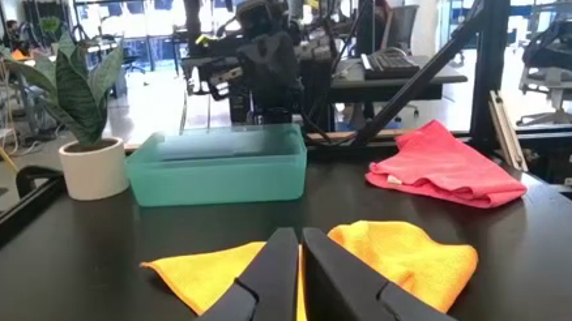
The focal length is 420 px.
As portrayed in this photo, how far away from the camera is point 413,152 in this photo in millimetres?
722

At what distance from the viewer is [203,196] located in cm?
57.3

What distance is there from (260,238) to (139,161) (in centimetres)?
22.4

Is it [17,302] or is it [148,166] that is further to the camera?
[148,166]

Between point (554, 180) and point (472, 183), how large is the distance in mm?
325

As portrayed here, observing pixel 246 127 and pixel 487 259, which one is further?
pixel 246 127

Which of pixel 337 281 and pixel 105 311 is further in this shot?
pixel 105 311

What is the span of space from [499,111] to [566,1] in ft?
11.821

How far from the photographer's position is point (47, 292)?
0.394m

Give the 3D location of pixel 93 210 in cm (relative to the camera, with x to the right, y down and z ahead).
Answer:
(-26.9, 7.0, 57.2)

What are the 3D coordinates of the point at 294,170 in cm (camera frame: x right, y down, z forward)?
(1.0, 1.4, 56.7)

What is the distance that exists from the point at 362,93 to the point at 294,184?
657mm

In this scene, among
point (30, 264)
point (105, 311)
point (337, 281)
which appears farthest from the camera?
point (30, 264)

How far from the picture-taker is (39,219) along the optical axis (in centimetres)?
55.2

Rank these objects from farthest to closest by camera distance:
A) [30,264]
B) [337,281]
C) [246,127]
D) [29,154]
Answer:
[29,154] > [246,127] > [30,264] > [337,281]

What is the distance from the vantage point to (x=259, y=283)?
0.239ft

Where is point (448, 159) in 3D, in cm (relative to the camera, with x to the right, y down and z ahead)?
(25.1, 0.0, 67.3)

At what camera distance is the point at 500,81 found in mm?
741

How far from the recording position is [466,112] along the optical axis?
1.017 meters

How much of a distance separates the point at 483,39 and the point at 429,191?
0.313 meters

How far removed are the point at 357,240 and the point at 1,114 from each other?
4351mm

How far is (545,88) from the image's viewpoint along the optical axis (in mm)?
3678

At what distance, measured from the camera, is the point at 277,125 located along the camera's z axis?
69.1 centimetres
